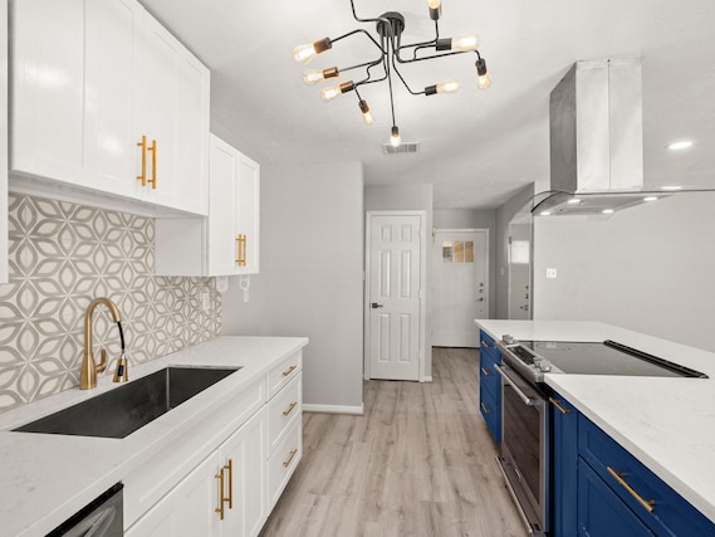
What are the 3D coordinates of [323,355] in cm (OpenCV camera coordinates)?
(-33, 87, 345)

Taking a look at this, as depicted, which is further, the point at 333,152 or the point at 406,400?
the point at 406,400

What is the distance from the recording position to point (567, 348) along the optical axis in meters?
2.09

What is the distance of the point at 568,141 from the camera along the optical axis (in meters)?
1.89

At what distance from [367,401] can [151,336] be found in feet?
8.17

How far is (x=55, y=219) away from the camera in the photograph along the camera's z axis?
1358 millimetres

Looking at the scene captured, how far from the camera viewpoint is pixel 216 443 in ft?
4.40

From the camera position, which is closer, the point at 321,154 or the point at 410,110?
the point at 410,110

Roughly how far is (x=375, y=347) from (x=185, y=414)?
3.43 m

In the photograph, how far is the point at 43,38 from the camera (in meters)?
0.98

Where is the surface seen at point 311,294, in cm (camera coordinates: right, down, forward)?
(-47, 27, 349)

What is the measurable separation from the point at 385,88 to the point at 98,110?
143 centimetres

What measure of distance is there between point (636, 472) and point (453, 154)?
2.74m

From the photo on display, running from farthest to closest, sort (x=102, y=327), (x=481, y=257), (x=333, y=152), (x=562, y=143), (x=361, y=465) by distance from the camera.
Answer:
(x=481, y=257), (x=333, y=152), (x=361, y=465), (x=562, y=143), (x=102, y=327)

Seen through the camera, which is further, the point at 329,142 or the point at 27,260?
the point at 329,142

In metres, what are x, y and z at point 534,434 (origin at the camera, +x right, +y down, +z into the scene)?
(0.89, 0.83, 1.70)

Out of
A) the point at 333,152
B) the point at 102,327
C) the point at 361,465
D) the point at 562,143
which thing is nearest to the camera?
the point at 102,327

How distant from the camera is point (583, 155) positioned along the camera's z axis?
1807 millimetres

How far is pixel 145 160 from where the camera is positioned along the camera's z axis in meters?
1.33

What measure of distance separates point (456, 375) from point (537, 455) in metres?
3.07

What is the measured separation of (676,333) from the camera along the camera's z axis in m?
4.14

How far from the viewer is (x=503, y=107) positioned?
2.22m

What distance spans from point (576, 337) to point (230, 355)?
230 centimetres
